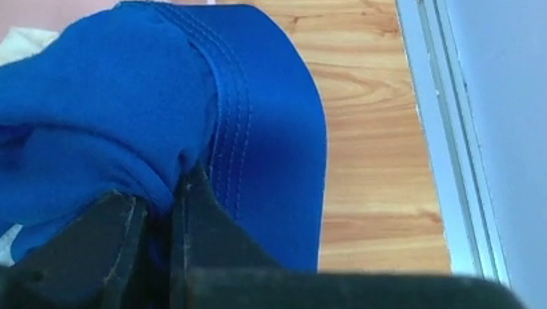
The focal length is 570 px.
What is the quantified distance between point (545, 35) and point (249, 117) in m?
0.45

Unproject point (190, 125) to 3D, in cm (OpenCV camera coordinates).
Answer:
(-1.8, -0.6, 12.6)

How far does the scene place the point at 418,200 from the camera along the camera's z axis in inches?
19.36

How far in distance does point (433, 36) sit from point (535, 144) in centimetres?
13.3

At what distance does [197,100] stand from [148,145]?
0.061ft

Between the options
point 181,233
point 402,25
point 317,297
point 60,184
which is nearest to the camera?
point 317,297

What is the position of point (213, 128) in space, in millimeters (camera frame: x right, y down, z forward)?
(-14, -6, 135)

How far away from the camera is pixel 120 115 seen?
117 mm

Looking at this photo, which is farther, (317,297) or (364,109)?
(364,109)

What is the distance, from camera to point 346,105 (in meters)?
0.49

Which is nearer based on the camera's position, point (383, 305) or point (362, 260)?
point (383, 305)

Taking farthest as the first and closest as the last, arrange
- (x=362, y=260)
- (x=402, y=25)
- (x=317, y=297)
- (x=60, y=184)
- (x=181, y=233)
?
(x=402, y=25), (x=362, y=260), (x=60, y=184), (x=181, y=233), (x=317, y=297)

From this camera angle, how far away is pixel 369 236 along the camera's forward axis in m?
0.47

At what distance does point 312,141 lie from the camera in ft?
0.50

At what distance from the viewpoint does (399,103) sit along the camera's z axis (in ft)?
1.67

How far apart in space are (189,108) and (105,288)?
6.6cm

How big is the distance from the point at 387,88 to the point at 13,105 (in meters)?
0.42

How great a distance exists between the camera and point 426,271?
505 millimetres

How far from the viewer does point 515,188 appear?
0.56 m

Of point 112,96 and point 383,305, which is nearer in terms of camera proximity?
point 383,305

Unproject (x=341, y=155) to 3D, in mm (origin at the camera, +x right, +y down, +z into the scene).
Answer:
(52, -1, 476)

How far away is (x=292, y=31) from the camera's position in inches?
19.18
